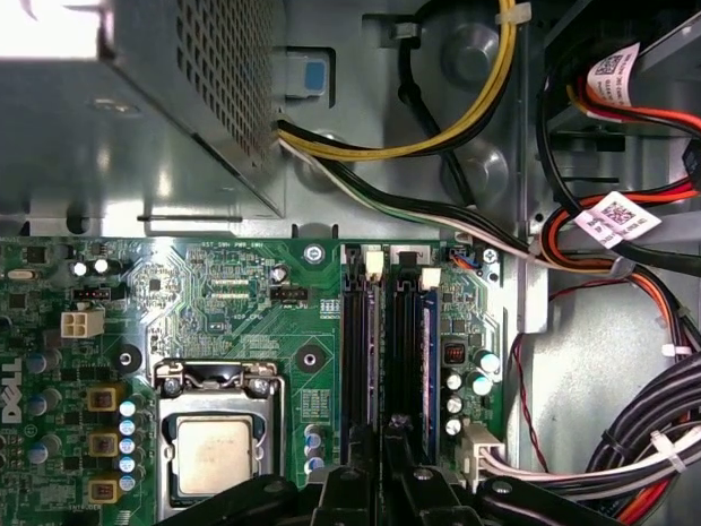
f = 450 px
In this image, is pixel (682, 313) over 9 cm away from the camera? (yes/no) yes
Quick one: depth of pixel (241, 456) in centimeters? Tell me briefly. About 18 cm.
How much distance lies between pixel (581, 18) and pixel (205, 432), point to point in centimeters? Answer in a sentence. The distance is about 21 cm.
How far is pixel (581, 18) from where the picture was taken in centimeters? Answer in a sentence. I'd estimate 17 cm.
